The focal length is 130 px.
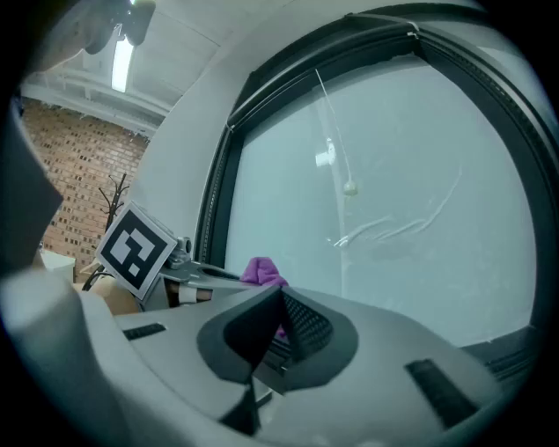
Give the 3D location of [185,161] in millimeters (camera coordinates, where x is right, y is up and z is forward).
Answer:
(-386, 253, 447)

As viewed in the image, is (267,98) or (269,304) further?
(267,98)

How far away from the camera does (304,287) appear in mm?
245

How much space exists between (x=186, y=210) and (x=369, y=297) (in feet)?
1.941

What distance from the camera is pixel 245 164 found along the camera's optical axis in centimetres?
50.2

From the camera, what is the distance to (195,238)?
1.424ft

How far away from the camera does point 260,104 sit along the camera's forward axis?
410 mm

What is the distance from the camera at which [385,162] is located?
0.191 meters

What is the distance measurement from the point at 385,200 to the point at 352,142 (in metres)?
0.149

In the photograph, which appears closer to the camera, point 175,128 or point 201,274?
point 201,274

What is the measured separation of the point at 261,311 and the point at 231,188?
50.3 cm

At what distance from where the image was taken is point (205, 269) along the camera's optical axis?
6.11 inches

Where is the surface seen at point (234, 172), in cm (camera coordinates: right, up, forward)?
(-18.8, 21.2, 52.0)

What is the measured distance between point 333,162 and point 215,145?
1.843 ft

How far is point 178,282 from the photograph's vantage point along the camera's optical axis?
0.102m

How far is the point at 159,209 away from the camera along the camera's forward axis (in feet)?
1.234

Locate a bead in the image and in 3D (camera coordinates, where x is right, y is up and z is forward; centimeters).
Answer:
[351, 187], at (13.6, 6.7, 22.7)

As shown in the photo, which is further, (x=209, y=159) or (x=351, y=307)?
(x=209, y=159)
